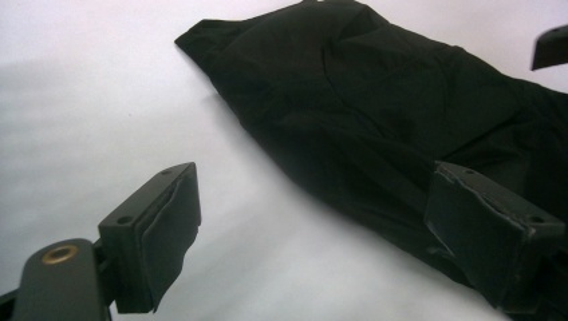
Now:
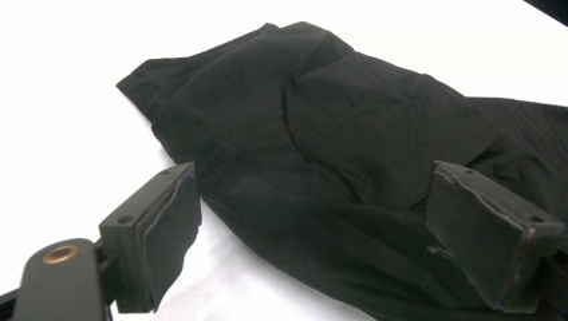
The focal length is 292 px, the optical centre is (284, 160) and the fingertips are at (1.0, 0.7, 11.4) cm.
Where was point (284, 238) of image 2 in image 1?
[321, 167]
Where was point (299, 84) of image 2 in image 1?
[337, 47]
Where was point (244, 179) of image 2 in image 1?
[290, 114]
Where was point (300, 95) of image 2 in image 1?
[338, 57]
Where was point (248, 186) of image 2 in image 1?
[293, 118]
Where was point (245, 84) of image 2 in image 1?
[290, 43]
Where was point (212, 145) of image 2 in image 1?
[262, 83]
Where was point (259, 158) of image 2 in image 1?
[303, 98]
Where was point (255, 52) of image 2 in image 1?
[298, 18]
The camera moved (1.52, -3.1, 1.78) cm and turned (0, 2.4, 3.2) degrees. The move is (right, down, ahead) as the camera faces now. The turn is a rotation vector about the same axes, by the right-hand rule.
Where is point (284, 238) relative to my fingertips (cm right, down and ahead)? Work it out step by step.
Same point in image 1: (321, 167)
Lens distortion: small
Corrected for the turn = (321, 167) rotated by (0, -2.4, -3.2) degrees = (309, 165)
Shift in y = 165 − 238 = -73 px
Pixels from centre = 165 − 160 = 5 px
Depth = (focal length × move down − pixels from centre × move ahead) / shift = (292 × (-3.1) − 5 × 1.78) / (-73) = (-905.2 − 8.9) / (-73) = -914.1 / (-73) = 12.5 cm
Right of the camera = (x − centre x) × depth / focal length = (284 − 284) × 12.5 / 292 = 0.0 cm
Down from the camera = (y − centre y) × depth / focal length = (238 − 160) × 12.5 / 292 = 3.3 cm
Offset = (right, down, depth) − fingertips = (0.0, 3.3, 12.5) − (1.0, 0.7, 11.4) = (-1.0, 2.6, 1.1) cm
Between the fingers? no
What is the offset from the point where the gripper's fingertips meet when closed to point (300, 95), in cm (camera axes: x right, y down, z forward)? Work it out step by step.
Same point in image 1: (338, 57)
Lens distortion: small
Corrected for the turn = (338, 57) rotated by (0, -2.4, -3.2) degrees = (320, 55)
Shift in y = 55 − 95 = -40 px
Pixels from centre = 55 − 160 = -105 px
Depth = (focal length × move down − pixels from centre × move ahead) / shift = (292 × (-3.1) − (-105) × 1.78) / (-40) = (-905.2 − (-186.9)) / (-40) = -718.3 / (-40) = 18.0 cm
Right of the camera = (x − centre x) × depth / focal length = (300 − 284) × 18.0 / 292 = 1.0 cm
Down from the camera = (y − centre y) × depth / focal length = (95 − 160) × 18.0 / 292 = -4.0 cm
Offset = (right, down, depth) − fingertips = (1.0, -4.0, 18.0) − (1.0, 0.7, 11.4) = (0.0, -4.7, 6.6) cm
Between the fingers? no
